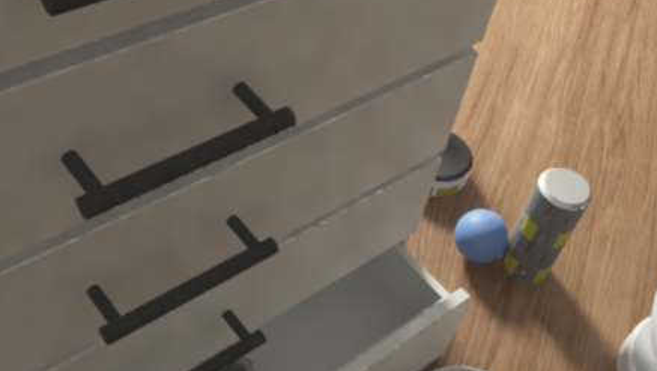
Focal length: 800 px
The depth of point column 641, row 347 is 76.3 cm.
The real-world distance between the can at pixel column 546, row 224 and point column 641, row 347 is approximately 15.4 cm.
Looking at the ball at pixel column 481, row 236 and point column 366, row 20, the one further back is the ball at pixel column 481, row 236.
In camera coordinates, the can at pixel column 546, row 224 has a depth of 76.4 cm.
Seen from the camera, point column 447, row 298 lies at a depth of 68.6 cm.
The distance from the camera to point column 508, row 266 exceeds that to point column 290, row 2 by 43.5 cm.
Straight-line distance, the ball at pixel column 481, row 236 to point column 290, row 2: 47.1 cm.
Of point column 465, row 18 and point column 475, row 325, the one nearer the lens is point column 465, row 18.
